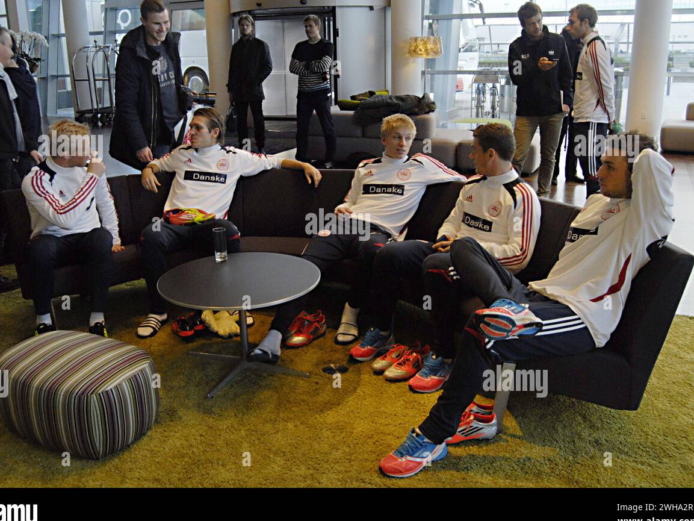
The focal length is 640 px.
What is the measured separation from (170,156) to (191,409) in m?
1.75

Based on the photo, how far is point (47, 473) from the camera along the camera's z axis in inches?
89.5

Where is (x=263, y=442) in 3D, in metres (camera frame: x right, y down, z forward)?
(-0.32, 0.69, 2.42)

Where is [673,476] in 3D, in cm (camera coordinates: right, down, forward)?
(111, 74, 220)

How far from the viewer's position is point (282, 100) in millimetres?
11746

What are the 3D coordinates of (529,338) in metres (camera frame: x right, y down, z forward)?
(0.64, 0.27, 2.24)

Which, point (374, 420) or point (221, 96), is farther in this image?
point (221, 96)

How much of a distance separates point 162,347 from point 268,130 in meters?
7.79

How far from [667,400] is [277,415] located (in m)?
1.63

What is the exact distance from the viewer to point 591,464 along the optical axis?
7.47ft

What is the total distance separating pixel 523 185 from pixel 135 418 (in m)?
1.95

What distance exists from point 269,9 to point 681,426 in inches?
381

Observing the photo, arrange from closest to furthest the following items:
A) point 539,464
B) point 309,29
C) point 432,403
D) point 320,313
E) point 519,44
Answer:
1. point 539,464
2. point 432,403
3. point 320,313
4. point 519,44
5. point 309,29

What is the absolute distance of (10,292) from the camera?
4080mm

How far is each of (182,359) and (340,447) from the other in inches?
43.5

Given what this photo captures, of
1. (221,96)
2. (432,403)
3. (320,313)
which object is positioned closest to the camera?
(432,403)

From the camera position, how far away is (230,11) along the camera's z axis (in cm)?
1042

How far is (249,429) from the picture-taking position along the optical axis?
2.51 metres

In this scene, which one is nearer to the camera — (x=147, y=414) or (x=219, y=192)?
(x=147, y=414)

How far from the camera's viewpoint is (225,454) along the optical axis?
2.35m

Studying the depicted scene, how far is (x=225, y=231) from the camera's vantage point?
10.5 ft

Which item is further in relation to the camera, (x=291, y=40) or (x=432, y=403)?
(x=291, y=40)

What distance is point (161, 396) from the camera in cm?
279
